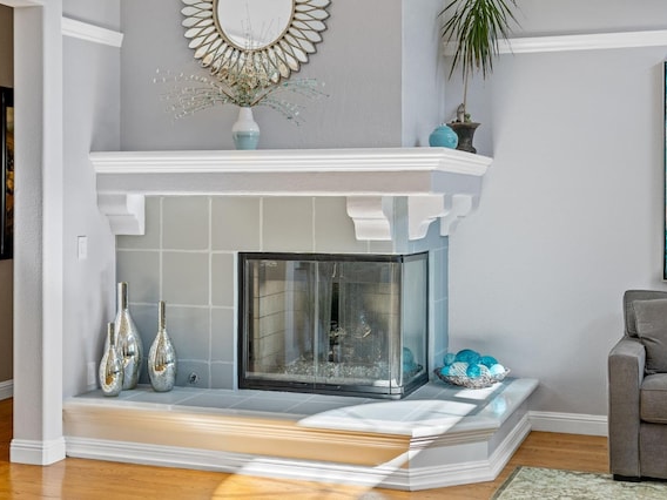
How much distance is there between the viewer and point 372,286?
4.75 meters

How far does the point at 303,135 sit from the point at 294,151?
1.10ft

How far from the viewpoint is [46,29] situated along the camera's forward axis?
176 inches

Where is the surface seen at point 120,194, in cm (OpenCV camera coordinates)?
(-105, -27, 485)

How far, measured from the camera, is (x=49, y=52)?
450 cm

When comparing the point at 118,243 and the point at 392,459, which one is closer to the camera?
the point at 392,459

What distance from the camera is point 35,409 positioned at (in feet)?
14.9

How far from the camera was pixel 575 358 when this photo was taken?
5.14 meters

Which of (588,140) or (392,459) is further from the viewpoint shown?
(588,140)

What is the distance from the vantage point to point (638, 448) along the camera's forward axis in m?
4.10

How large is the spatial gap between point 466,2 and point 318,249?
1534 mm

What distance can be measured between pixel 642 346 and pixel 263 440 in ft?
5.71

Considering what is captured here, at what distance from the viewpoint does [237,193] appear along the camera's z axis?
460 cm

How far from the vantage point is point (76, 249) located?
15.6 feet

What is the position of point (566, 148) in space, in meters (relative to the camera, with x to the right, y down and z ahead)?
(1.21, -0.53, 5.09)

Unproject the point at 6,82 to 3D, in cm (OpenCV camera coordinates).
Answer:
(-196, -100, 591)

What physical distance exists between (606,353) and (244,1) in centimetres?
256

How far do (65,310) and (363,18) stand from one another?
6.45ft

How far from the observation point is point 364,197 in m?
4.44

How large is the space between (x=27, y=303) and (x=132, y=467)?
893 mm

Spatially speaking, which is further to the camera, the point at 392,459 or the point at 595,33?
the point at 595,33
